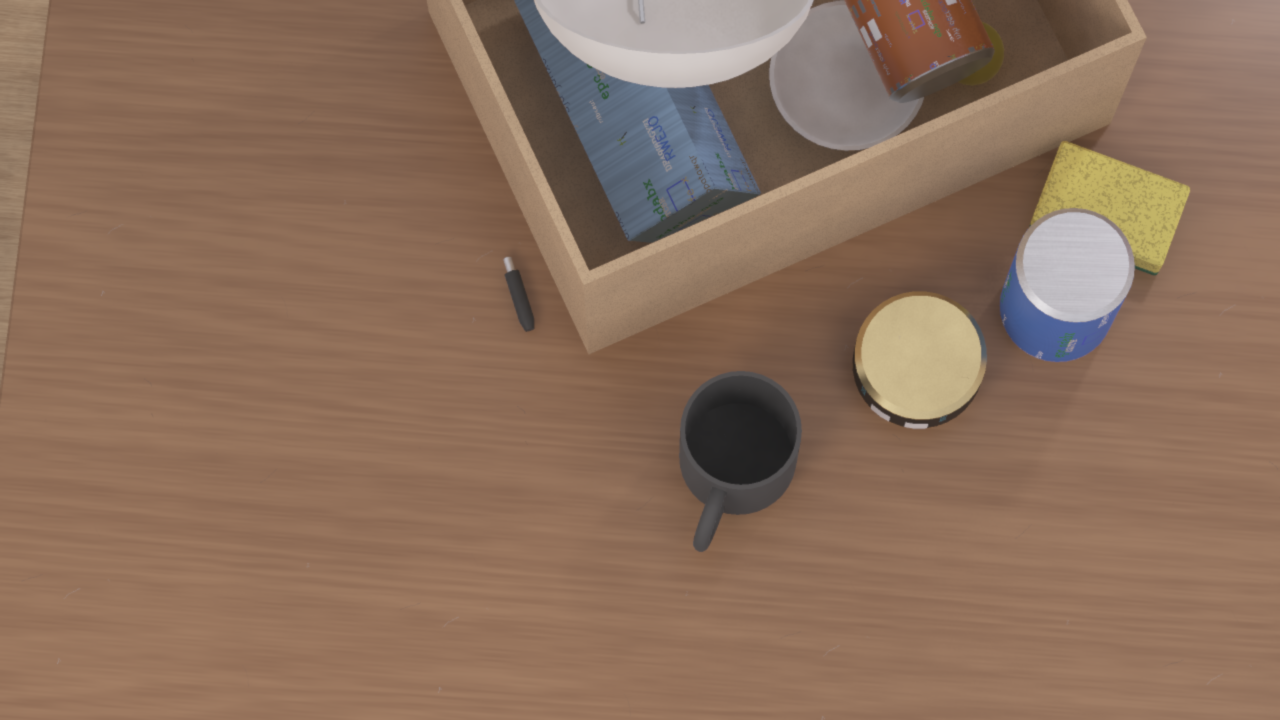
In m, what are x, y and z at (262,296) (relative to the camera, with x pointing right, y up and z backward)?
(-0.247, 0.042, -2.227)

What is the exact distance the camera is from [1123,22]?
6.888 feet

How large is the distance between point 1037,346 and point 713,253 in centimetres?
22.8

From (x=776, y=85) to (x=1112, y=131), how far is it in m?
0.23

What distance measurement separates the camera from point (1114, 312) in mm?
2129

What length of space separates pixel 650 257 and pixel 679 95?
0.508 ft

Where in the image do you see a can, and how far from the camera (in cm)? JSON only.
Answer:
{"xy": [1066, 284], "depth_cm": 211.3}

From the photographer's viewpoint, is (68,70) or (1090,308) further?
(68,70)

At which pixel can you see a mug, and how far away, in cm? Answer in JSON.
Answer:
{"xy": [737, 447], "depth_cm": 219.7}

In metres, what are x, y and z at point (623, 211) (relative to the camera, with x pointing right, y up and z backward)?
(-0.011, 0.095, -2.172)

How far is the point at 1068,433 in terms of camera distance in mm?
2203

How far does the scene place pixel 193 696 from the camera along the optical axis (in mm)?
2162

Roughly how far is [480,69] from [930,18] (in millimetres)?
291

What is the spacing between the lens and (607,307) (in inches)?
83.70

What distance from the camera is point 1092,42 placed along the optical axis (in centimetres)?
218.6

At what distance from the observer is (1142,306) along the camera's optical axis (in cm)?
222.3

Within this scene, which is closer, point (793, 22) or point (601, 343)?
point (793, 22)

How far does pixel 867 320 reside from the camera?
218.8cm
